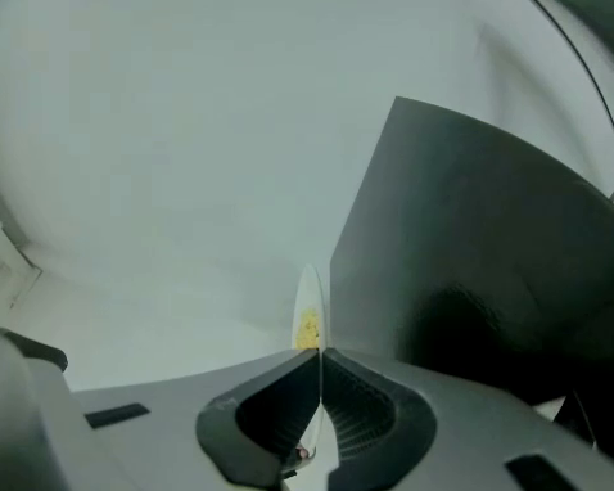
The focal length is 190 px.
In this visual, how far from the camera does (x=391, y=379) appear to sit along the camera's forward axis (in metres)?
0.059

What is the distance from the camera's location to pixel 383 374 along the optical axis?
0.064m

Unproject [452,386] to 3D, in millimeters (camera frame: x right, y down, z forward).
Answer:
(49, 48, 46)

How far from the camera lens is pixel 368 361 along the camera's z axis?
0.080 m

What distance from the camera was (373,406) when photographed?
0.199 feet

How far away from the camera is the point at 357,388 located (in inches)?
2.82

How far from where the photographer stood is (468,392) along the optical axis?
4.0 centimetres

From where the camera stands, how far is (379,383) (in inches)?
2.42

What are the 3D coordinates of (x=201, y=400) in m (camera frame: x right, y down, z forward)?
(-0.033, 0.046, 0.046)

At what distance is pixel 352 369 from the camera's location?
78 millimetres

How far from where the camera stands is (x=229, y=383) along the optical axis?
0.190 ft

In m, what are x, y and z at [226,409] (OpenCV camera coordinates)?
(-0.024, 0.047, 0.044)
